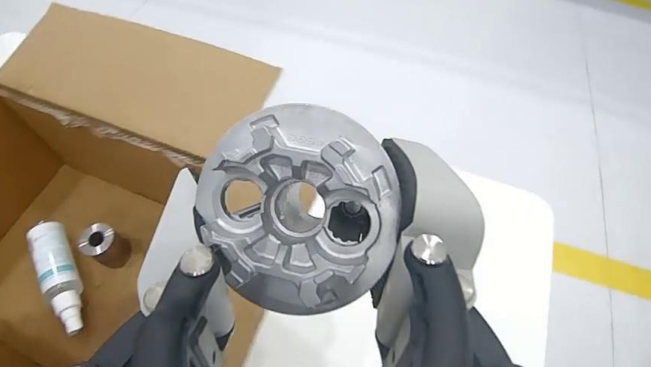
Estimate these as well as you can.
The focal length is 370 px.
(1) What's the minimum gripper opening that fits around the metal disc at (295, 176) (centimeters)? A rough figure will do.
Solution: I'd say 6 cm.
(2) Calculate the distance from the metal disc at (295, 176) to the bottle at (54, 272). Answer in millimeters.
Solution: Roughly 410 mm in a straight line.
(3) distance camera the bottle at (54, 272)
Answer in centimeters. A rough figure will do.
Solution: Looks like 38 cm.
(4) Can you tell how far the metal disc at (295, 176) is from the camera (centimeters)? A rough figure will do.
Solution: 10 cm, roughly.
